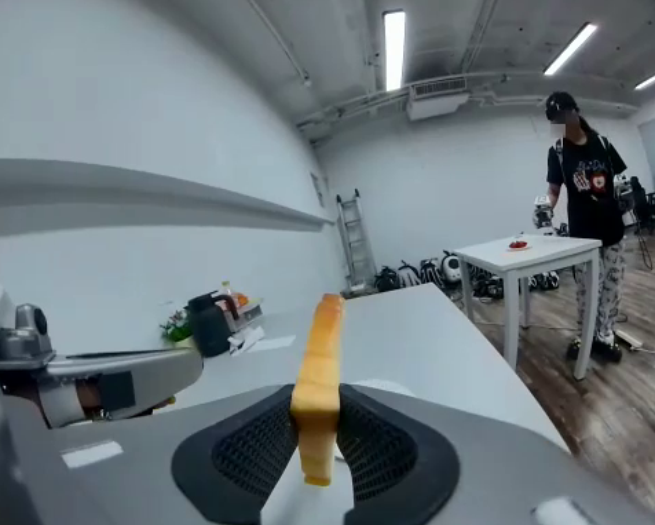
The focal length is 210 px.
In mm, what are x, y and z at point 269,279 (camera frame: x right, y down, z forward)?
(-415, 116, 1437)

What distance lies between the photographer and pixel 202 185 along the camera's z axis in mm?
857

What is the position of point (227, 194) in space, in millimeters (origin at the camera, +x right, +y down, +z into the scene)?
(-556, -385, 1076)

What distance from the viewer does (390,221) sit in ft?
10.71

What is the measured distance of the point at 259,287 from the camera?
130.9 centimetres

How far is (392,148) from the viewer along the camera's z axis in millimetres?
3166

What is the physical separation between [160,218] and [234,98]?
1.20m

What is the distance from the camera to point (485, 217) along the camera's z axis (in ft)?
9.32

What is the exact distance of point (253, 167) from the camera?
1357 mm

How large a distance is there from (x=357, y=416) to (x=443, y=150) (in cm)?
391.3

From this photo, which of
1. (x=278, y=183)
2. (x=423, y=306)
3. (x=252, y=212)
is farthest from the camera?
(x=278, y=183)

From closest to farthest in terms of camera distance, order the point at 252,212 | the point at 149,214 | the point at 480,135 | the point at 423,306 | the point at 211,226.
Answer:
the point at 423,306 < the point at 149,214 < the point at 211,226 < the point at 252,212 < the point at 480,135

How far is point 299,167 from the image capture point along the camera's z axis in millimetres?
2380

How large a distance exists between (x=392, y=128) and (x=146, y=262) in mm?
3811

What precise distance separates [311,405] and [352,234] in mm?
3420

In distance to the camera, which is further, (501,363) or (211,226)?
(211,226)

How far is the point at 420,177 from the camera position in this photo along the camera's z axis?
10.131ft

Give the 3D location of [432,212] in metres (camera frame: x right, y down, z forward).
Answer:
(1.655, -0.791, 3.073)

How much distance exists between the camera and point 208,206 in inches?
40.78

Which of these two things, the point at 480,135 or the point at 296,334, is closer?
the point at 296,334

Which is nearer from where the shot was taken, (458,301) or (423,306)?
(423,306)

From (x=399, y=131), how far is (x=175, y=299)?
3.82 m

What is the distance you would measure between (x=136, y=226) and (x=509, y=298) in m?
1.52
